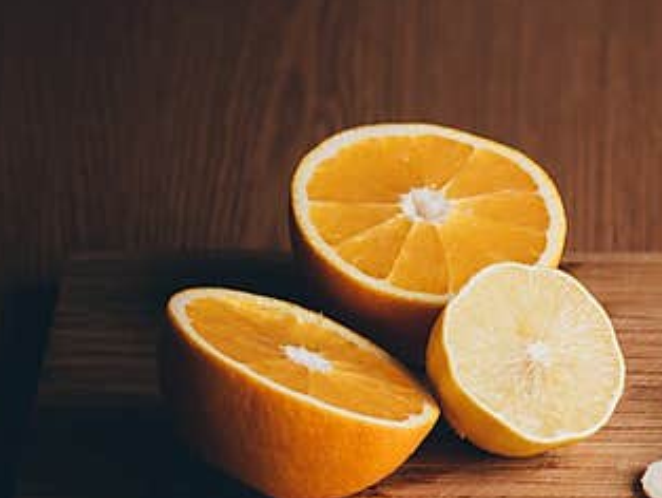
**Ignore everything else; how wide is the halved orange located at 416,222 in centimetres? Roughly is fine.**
Roughly 8 centimeters.

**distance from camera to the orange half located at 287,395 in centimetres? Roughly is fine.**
Roughly 105 centimeters.

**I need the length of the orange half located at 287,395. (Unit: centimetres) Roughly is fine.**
Roughly 8 centimeters.

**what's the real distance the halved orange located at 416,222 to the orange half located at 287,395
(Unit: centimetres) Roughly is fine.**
Roughly 10 centimeters.

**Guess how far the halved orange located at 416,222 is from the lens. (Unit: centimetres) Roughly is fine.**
Roughly 113 centimeters.

